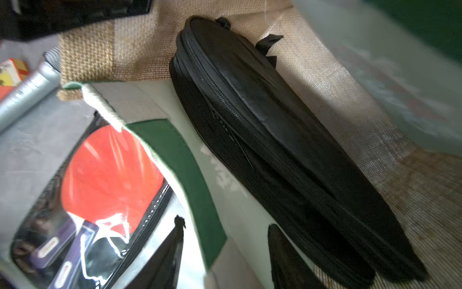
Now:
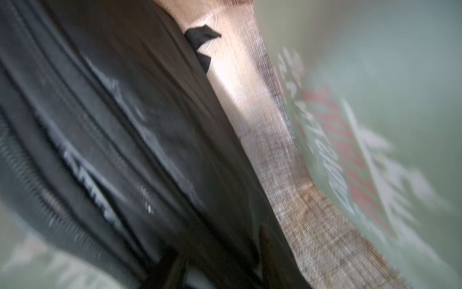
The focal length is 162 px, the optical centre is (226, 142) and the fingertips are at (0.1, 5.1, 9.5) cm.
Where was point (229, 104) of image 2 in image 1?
[299, 85]
